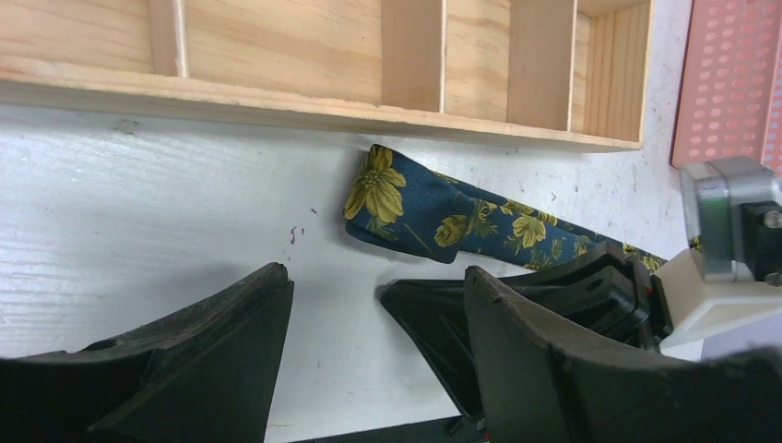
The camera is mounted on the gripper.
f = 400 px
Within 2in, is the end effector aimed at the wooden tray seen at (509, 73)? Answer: no
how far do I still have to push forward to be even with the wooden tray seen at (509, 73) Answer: 7.0in or so.
